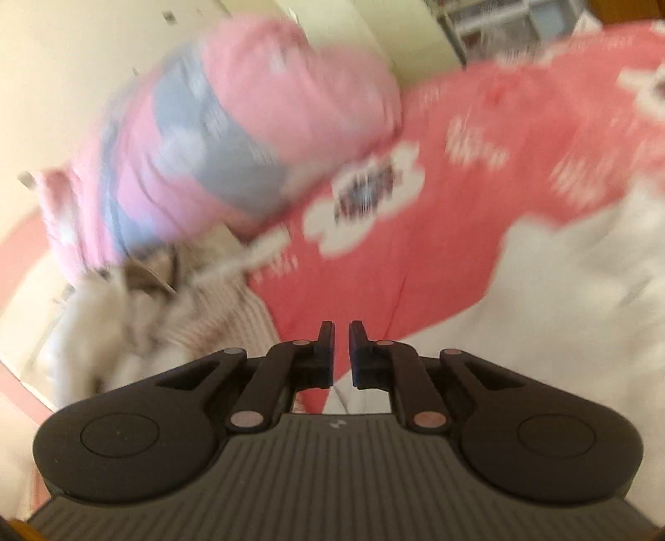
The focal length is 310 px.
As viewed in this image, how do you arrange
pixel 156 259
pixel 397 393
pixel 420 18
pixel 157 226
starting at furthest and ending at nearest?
pixel 420 18
pixel 157 226
pixel 156 259
pixel 397 393

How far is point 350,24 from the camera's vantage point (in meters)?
1.378

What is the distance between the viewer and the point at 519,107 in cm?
39.4

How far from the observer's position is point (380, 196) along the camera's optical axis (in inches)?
18.05

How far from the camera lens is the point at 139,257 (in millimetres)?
573

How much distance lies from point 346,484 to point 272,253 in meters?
0.495

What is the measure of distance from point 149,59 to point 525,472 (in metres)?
1.776

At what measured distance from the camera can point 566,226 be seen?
22.3cm

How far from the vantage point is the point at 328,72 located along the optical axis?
513 mm

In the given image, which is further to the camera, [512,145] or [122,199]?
[122,199]

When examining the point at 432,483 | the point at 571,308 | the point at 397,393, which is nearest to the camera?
the point at 432,483

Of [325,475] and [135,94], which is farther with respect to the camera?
[135,94]

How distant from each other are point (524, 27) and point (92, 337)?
76.94 inches

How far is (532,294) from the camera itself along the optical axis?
18.2 cm

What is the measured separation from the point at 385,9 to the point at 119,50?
1409 millimetres

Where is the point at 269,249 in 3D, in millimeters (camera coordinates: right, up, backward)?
(-117, 12, -536)

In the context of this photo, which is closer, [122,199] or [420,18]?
[122,199]

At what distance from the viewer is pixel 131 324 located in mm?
316

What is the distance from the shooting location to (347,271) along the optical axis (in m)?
0.380

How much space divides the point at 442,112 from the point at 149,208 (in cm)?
62.0

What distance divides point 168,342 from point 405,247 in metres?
0.301

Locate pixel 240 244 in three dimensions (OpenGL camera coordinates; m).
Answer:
(-0.180, 0.020, -0.563)

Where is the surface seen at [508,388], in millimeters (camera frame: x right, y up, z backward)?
(45, -35, -67)
